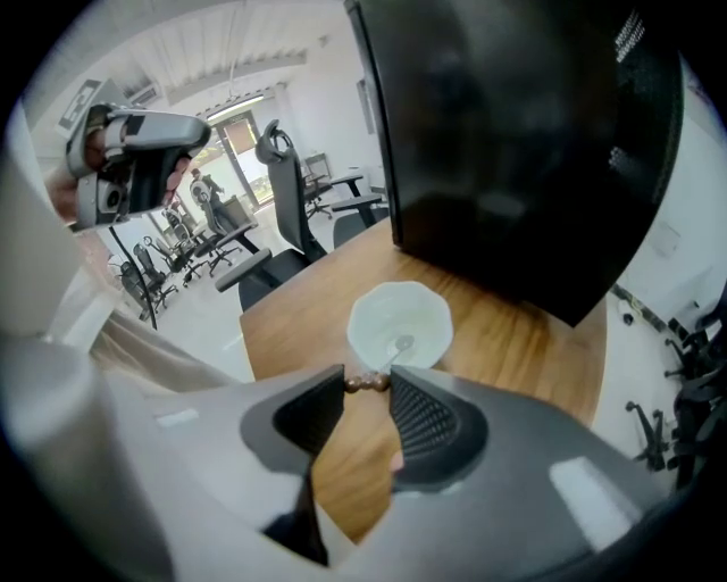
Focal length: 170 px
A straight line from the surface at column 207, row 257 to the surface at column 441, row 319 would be 4071 mm long.
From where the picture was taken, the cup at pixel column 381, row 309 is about 194 mm away.
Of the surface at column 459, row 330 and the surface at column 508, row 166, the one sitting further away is the surface at column 459, row 330.
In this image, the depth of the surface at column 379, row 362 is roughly 148 mm.
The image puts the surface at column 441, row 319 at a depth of 159 mm.
